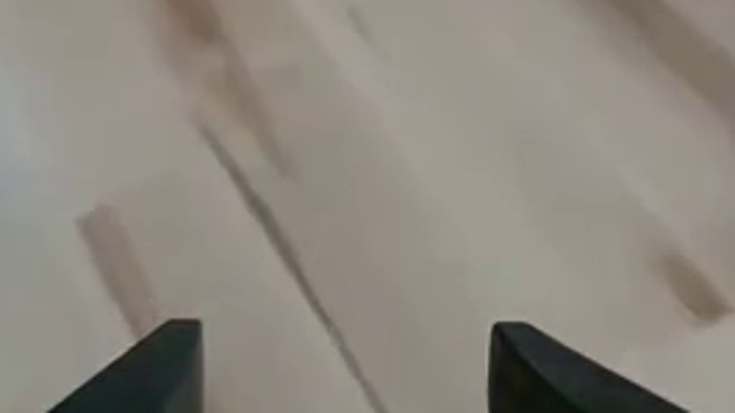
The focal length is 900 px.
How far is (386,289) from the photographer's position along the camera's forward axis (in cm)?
23.2

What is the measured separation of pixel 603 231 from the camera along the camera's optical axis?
23.8 centimetres

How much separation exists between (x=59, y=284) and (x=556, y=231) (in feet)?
0.429

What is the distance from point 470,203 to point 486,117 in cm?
2.7

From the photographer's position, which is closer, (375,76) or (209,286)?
(209,286)

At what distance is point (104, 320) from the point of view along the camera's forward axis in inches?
9.06

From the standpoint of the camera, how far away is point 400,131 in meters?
0.253

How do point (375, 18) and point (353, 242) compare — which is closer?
point (353, 242)

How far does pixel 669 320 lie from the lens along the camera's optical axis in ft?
0.746

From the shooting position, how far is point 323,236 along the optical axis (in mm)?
239

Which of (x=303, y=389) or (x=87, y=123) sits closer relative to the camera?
(x=303, y=389)

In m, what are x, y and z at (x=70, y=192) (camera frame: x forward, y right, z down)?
(0.247, -0.083, -0.004)

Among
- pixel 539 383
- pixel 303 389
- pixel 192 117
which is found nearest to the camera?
pixel 539 383

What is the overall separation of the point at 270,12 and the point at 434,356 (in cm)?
11.6

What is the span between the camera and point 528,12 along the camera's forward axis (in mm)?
269

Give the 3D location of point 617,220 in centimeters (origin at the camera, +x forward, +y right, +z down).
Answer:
(24.0, 6.3, 0.4)

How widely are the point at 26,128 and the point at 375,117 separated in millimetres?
101

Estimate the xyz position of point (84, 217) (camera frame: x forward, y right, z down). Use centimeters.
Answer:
(24.3, -7.8, 0.3)

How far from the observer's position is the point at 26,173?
0.819ft

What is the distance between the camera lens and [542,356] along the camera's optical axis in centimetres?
9.7

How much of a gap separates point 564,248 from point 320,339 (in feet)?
0.218

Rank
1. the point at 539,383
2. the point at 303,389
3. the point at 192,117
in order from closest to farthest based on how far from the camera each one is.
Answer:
the point at 539,383, the point at 303,389, the point at 192,117

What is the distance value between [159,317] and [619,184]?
0.125 meters
